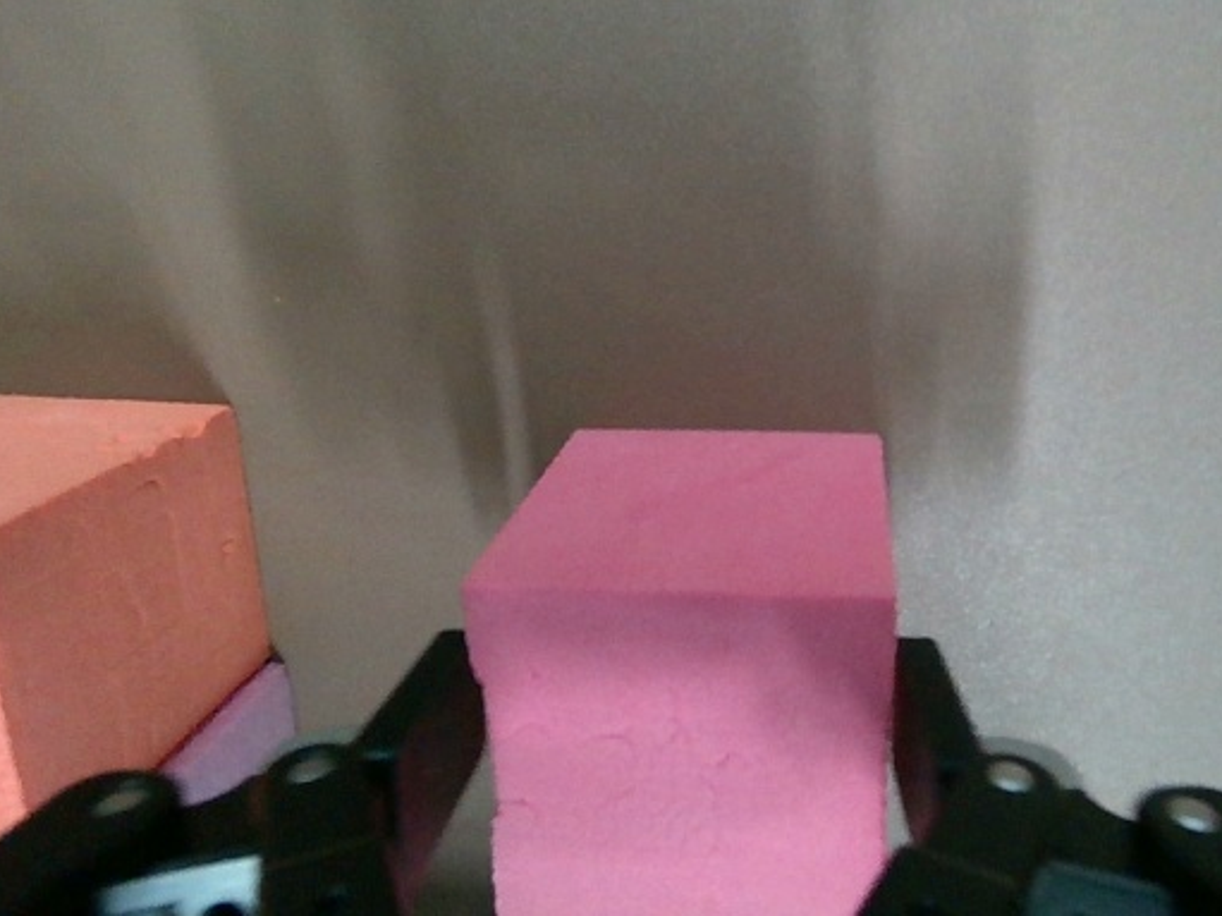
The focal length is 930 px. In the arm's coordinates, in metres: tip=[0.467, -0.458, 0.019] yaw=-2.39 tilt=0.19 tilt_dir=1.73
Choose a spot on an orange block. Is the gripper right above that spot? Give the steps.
Orange block: at (96, 591)
Going straight down, the gripper lands at: (688, 702)
Error right in the picture ≈ -0.098 m
Error up in the picture ≈ 0.026 m
Picture right, in the arm's axes = (cos(yaw), sin(yaw)) = (cos(-2.39), sin(-2.39)) = (-0.731, -0.683)
Picture up, in the arm's axes = (-sin(yaw), cos(yaw)) = (0.683, -0.731)
Move = error right · picture right + error up · picture up = -0.098 · (-0.731, -0.683) + 0.026 · (0.683, -0.731) = (0.089, 0.048) m
Goal = tip + move = (0.467, -0.458) + (0.089, 0.048) = (0.556, -0.410) m
Length of the move = √(0.089² + 0.048²) = 0.101 m
Lined up (within 0.02 m)? 0.101 ≥ 0.02, so no
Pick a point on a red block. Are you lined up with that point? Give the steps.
Red block: at (689, 687)
Going straight down, the gripper lands at: (688, 702)
Error right in the picture ≈ 0.007 m
Error up in the picture ≈ 0.026 m
Picture right, in the arm's axes = (cos(yaw), sin(yaw)) = (cos(-2.39), sin(-2.39)) = (-0.731, -0.683)
Picture up, in the arm's axes = (-sin(yaw), cos(yaw)) = (0.683, -0.731)
Move = error right · picture right + error up · picture up = 0.007 · (-0.731, -0.683) + 0.026 · (0.683, -0.731) = (0.013, -0.024) m
Goal = tip + move = (0.467, -0.458) + (0.013, -0.024) = (0.480, -0.482) m
Length of the move = √(0.013² + (-0.024)²) = 0.027 m
Lined up (within 0.02 m)? 0.027 ≥ 0.02, so no
